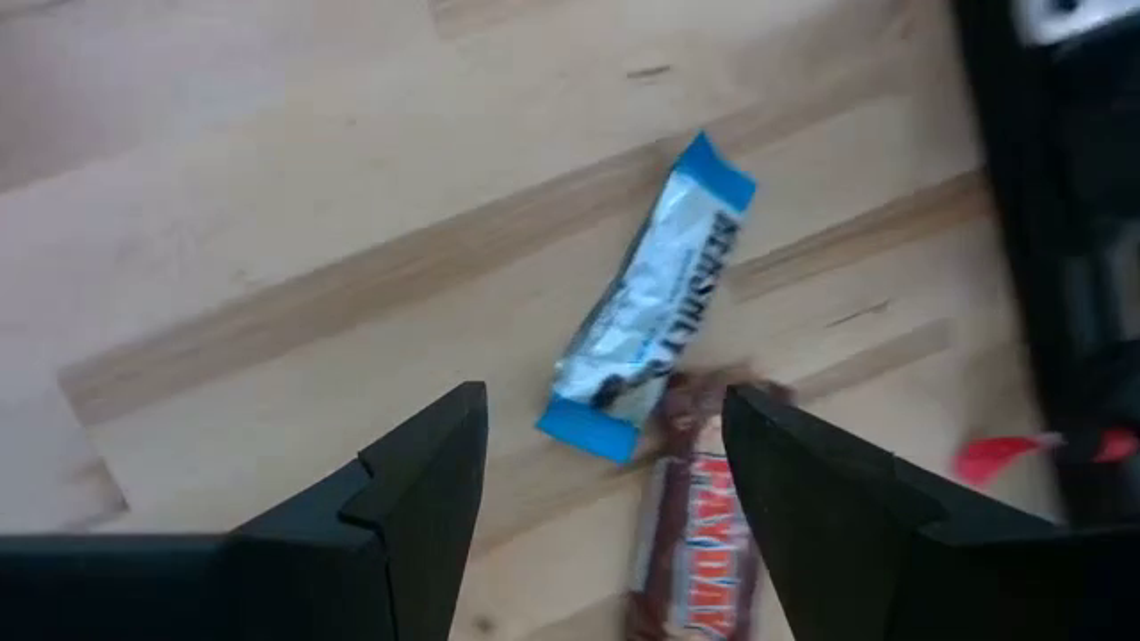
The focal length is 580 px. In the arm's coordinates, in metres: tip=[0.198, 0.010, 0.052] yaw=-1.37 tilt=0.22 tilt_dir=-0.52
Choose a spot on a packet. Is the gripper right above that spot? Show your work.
Packet: pixel (638, 328)
Where the gripper would land: (576, 344)
Gap right in the image ≈ 0.017 m
Gap up in the image ≈ 0.005 m
Image right, in the arm's axes = (cos(yaw), sin(yaw)) = (cos(-1.37), sin(-1.37)) = (0.199, -0.980)
Image up, in the arm's axes = (-sin(yaw), cos(yaw)) = (0.980, 0.199)
Move = gap right × image right + gap up × image up = 0.017 × (0.199, -0.980) + 0.005 × (0.980, 0.199) = (0.008, -0.016) m
Target = tip + move = (0.198, 0.010) + (0.008, -0.016) = (0.206, -0.006) m
Distance to move = √(0.008² + (-0.016)²) = 0.018 m
Lined up (within 0.02 m)? 0.018 < 0.02, so yes
